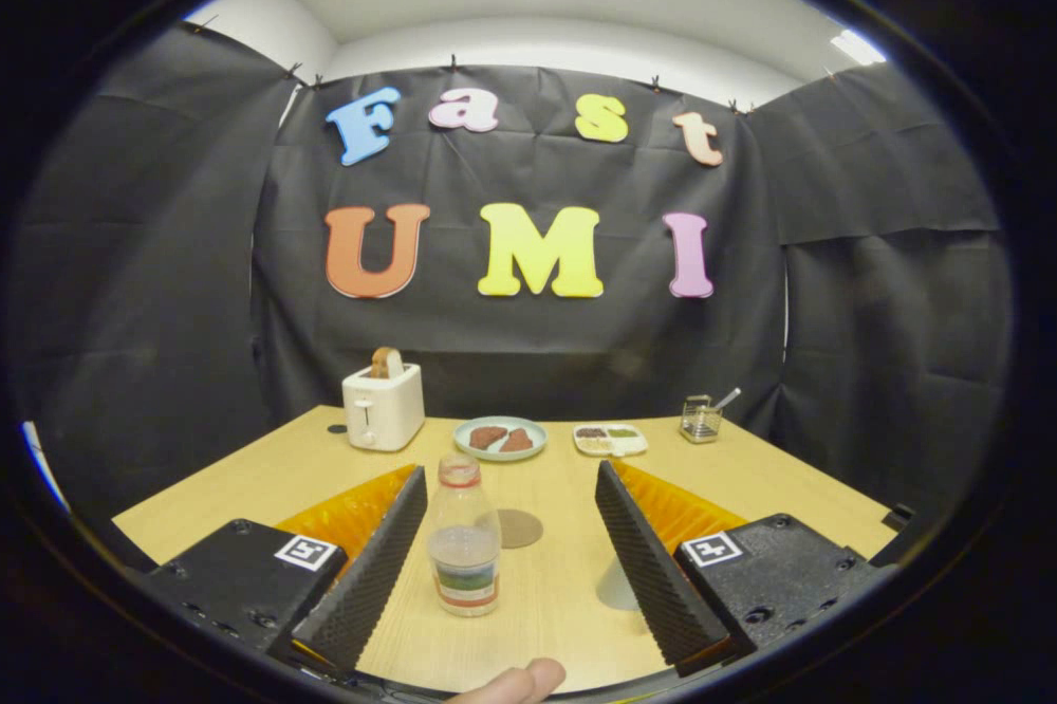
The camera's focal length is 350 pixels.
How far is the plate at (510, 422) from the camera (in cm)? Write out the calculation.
Actual size ≈ 19.6 cm
Edges: (453, 439), (546, 439)
Size in the image = 546 - 453 = 93 px
Depth = focal length * actual size / size in the image = 350 * 19.6 / 93 = 73.8 cm
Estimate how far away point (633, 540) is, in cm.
8.9
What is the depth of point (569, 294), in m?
0.938
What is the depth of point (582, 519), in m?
0.405
